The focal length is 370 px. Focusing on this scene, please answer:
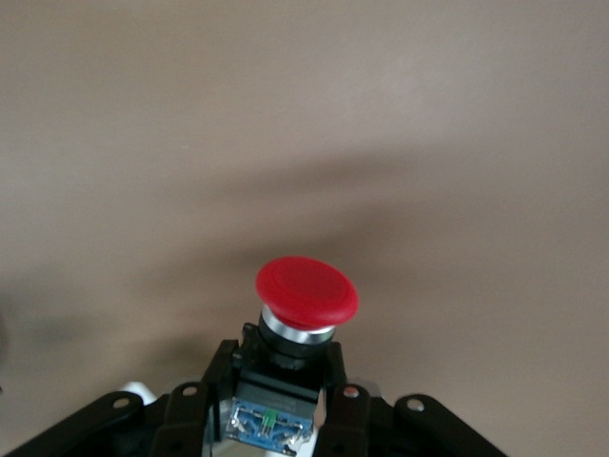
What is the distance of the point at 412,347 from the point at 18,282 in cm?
52.7

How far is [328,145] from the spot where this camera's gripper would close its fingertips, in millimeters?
270

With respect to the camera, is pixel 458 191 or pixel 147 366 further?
pixel 147 366

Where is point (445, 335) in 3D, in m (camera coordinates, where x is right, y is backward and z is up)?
(0.162, -0.429, -0.123)

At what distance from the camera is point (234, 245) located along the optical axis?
433 mm

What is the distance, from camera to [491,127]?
1.181 ft

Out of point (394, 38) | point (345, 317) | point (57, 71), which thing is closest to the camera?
point (345, 317)

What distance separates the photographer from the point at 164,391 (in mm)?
512

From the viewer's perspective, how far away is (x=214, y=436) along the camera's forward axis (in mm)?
122

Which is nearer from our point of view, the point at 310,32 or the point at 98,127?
the point at 310,32

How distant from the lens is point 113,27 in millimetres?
387

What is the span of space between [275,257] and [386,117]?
19.6cm

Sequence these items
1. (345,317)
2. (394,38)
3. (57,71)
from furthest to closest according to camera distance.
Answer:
(57,71) → (394,38) → (345,317)

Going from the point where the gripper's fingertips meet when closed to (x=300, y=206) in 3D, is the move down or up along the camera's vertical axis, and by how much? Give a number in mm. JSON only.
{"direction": "up", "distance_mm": 86}

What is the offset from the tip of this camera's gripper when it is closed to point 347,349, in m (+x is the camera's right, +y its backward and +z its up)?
(0.061, -0.289, -0.088)

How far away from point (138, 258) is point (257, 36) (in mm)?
294

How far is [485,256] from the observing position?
15.58 inches

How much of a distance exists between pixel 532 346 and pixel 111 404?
450 mm

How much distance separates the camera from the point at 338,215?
40.5 centimetres

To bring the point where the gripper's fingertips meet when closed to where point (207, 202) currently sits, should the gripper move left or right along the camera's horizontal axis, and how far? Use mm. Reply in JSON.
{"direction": "left", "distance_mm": 103}

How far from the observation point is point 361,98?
1.213 ft

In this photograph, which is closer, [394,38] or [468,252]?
[394,38]

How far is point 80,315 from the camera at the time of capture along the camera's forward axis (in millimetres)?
496

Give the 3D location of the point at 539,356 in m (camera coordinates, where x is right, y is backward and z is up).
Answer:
(0.267, -0.420, -0.146)

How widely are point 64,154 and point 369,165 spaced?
36.0 cm

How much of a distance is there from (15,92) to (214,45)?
25.0cm

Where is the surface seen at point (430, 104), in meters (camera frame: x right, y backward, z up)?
(0.122, -0.362, 0.124)
